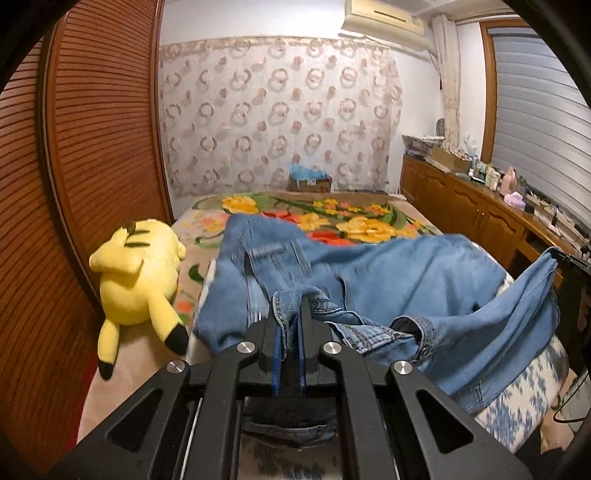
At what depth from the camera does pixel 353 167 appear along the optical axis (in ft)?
6.646

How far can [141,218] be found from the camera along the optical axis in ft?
2.752

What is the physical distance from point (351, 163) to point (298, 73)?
0.984 metres

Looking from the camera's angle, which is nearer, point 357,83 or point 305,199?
point 305,199

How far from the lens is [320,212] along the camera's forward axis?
4.092ft

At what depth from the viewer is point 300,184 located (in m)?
1.854

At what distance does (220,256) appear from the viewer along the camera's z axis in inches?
14.62

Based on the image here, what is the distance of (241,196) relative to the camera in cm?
132.5

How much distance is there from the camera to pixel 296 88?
161.6 centimetres

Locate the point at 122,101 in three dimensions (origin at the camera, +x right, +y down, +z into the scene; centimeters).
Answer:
(-65.5, -57.8, 56.8)

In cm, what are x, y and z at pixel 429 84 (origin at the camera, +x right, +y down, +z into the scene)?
(145.1, -170.6, 156.5)

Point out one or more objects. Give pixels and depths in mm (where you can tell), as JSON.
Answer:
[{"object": "yellow plush toy", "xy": [136, 273], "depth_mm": 449}, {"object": "cardboard box", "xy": [310, 185], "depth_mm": 1856}, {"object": "slatted wooden wardrobe", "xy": [84, 154]}]

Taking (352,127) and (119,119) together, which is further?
(352,127)

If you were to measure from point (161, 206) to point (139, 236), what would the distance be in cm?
54.4

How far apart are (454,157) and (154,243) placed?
79.23 inches

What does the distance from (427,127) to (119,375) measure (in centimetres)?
284.3

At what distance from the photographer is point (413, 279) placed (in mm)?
312

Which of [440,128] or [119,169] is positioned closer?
[119,169]
